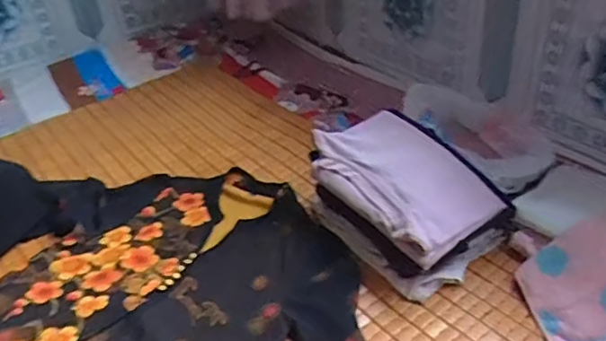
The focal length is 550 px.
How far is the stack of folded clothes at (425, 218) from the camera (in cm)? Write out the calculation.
Opposite edges: (315, 129), (469, 265)
Physical size ≈ 33.9 cm
Apparent size = √((469 − 315)² + (265 − 129)²) = 205 px
Distance = focal length × physical size ÷ apparent size = 550 × 33.9 ÷ 205 = 91.0 cm
